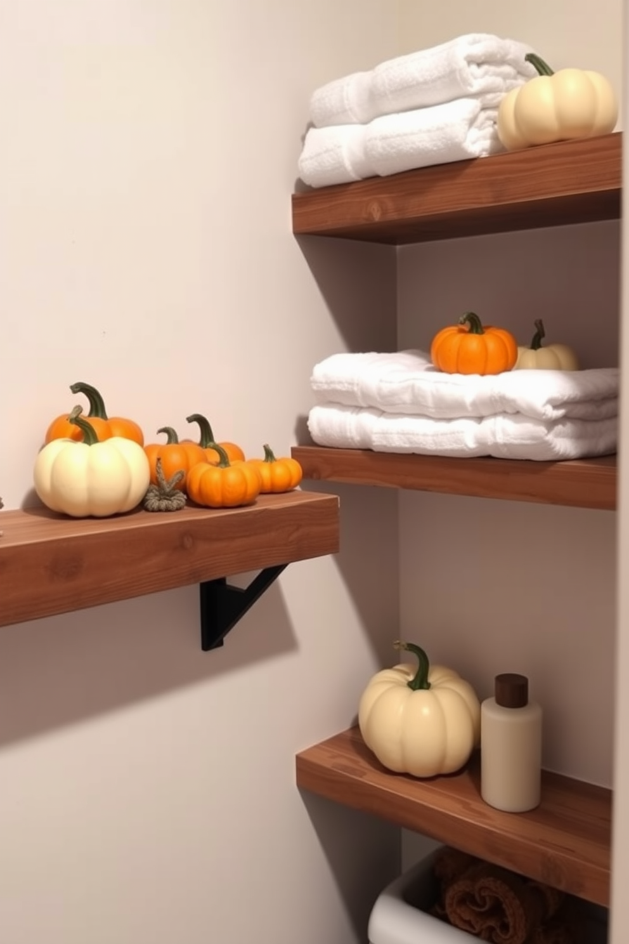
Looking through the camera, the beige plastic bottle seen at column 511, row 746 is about 1.71 metres away.
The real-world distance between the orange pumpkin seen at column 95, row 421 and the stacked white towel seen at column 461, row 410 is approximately 0.42 metres.
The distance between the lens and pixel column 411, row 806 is 1.73 metres.
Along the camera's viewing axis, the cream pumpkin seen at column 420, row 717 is 1.76 metres out.
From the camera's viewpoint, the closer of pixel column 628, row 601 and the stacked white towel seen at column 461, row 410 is pixel column 628, row 601.
